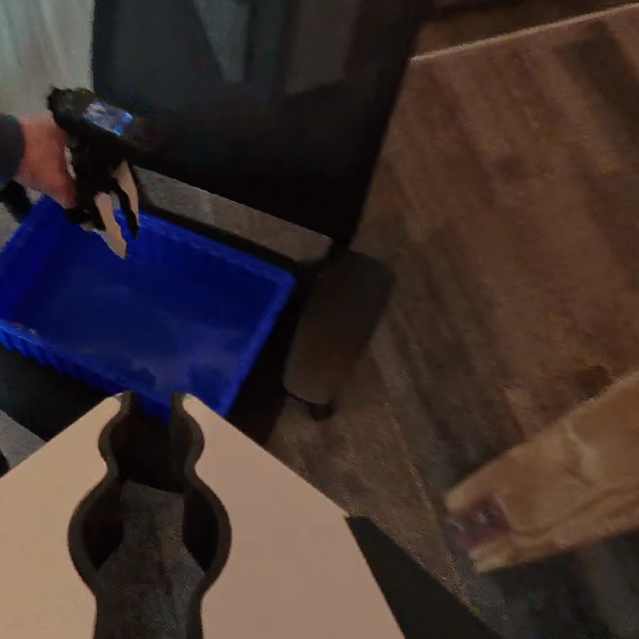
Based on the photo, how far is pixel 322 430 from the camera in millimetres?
1506

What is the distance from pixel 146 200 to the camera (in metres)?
1.240

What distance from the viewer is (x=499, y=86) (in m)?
2.135

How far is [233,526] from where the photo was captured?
8.9cm

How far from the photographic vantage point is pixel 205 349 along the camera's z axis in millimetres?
1002

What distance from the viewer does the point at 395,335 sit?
167.1 centimetres

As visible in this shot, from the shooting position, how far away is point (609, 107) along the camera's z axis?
7.055 ft

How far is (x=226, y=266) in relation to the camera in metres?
1.000

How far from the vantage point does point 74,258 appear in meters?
1.043
